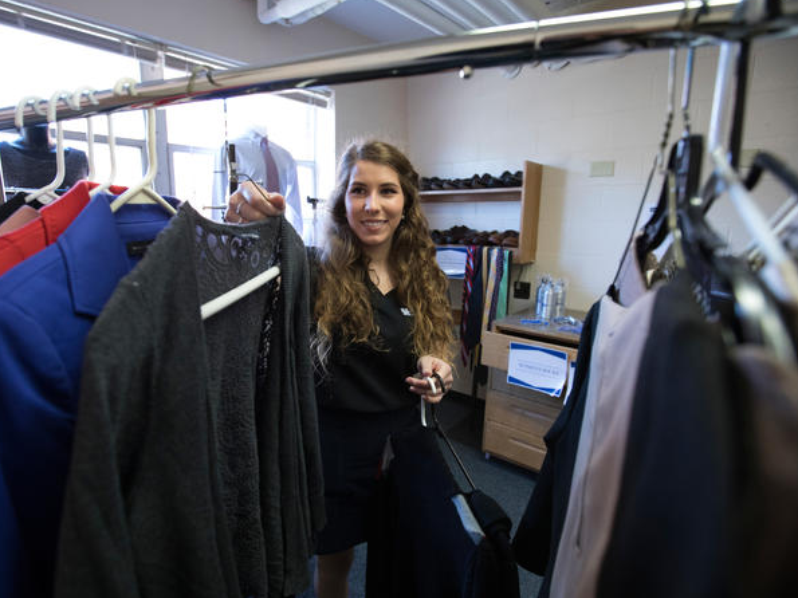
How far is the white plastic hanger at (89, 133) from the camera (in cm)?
69.9
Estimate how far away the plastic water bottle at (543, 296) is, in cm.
255.3
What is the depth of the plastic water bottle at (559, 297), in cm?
253.1
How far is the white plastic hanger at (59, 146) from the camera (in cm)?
72.9
